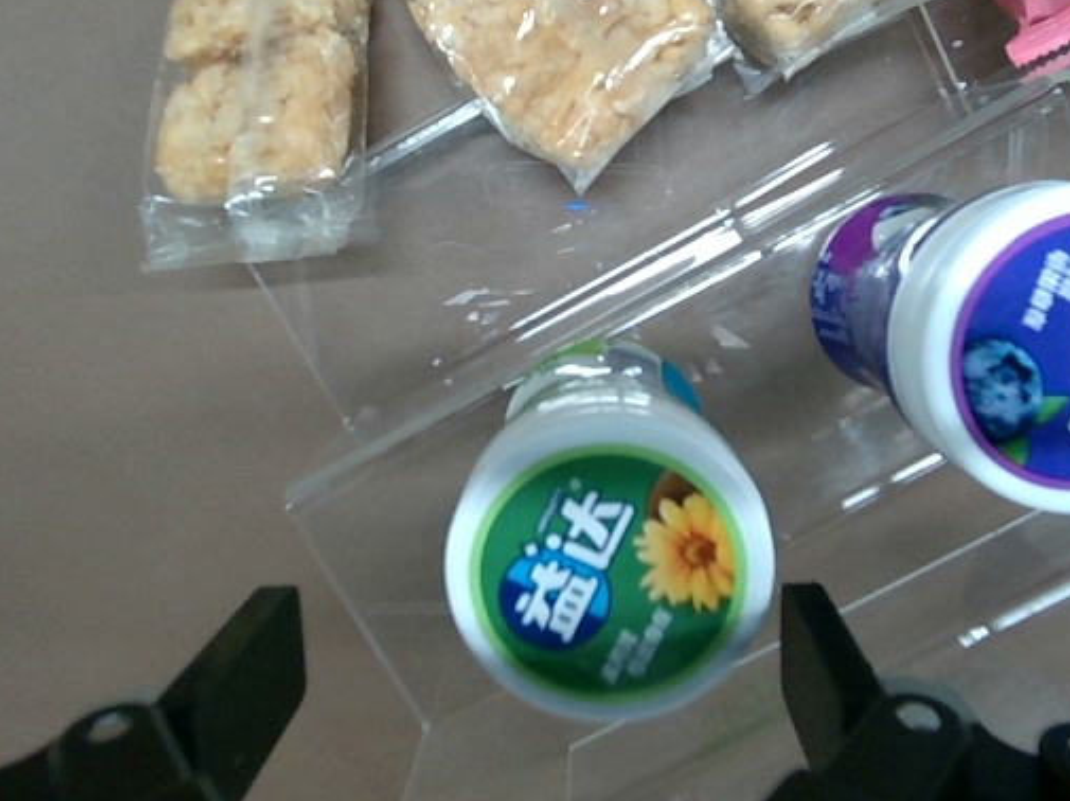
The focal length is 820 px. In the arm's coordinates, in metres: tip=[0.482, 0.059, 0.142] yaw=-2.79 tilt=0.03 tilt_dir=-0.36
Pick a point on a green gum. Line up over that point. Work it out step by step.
Green gum: at (611, 554)
Where the gripper would land: (549, 593)
Gap right in the image ≈ 0.012 m
Gap up in the image ≈ 0.016 m
Image right, in the arm's axes = (cos(yaw), sin(yaw)) = (cos(-2.79), sin(-2.79)) = (-0.939, -0.344)
Image up, in the arm's axes = (-sin(yaw), cos(yaw)) = (0.344, -0.939)
Move = gap right × image right + gap up × image up = 0.012 × (-0.939, -0.344) + 0.016 × (0.344, -0.939) = (-0.006, -0.019) m
New position = tip + move = (0.482, 0.059) + (-0.006, -0.019) = (0.476, 0.040) m
Length of the move = √((-0.006)² + (-0.019)²) = 0.01992 m
Lined up before the move (within 0.02 m)? 0.01992 < 0.02, so yes
